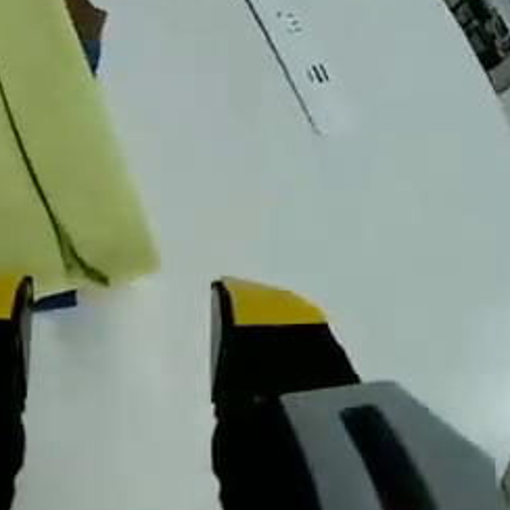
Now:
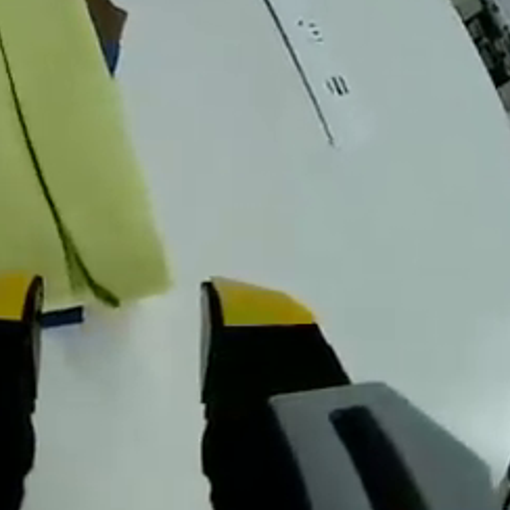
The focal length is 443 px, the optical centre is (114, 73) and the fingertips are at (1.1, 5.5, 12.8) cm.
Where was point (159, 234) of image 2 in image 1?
[146, 219]
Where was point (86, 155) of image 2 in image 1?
[73, 151]
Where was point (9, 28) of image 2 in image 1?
out of view
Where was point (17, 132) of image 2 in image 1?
[9, 135]
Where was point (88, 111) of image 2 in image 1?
[73, 111]
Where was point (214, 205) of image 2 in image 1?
[199, 193]
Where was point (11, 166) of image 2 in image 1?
[4, 167]
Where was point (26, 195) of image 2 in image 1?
[19, 193]
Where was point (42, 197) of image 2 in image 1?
[35, 194]
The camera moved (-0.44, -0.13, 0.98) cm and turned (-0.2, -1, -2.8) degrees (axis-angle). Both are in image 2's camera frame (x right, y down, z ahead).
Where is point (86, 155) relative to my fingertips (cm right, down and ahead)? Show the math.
In image 1: (73, 151)
Lens distortion: small
Without the rotation = (73, 151) rotated by (0.2, 1, 2.8) degrees = (77, 147)
Disparity in x = 77 - 86 = -9 px, too small to triangulate
Depth by eye ~ 15.2 cm
Right of the camera = (x - centre x) * depth / focal length = (86 - 114) * 15.2 / 443 = -1.0 cm
Down from the camera = (y - centre y) * depth / focal length = (155 - 73) * 15.2 / 443 = 2.8 cm
Offset = (right, down, depth) - fingertips = (-1.0, 2.8, 15.2) - (1.1, 5.5, 12.8) = (-2.1, -2.7, 2.4) cm
Would the fingertips close on that exact spot? no
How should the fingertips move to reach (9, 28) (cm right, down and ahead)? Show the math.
In image 1: out of view, so can't triangulate
Depth by eye ~ 16.4 cm
Right of the camera = (x - centre x) * depth / focal length = (9 - 114) * 16.4 / 443 = -3.9 cm
Down from the camera = (y - centre y) * depth / focal length = (28 - 73) * 16.4 / 443 = -1.7 cm
Offset = (right, down, depth) - fingertips = (-3.9, -1.7, 16.4) - (1.1, 5.5, 12.8) = (-5.0, -7.2, 3.6) cm
Would the fingertips close on that exact spot? no
